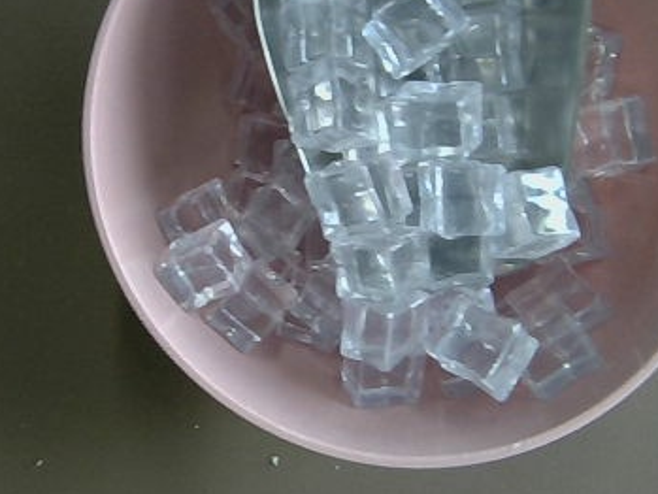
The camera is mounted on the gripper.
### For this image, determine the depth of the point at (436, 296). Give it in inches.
11.3

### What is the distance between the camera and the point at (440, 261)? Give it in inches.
11.2

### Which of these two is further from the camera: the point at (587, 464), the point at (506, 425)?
point at (587, 464)

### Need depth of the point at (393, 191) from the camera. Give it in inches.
10.8

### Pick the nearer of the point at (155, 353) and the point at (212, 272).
point at (212, 272)

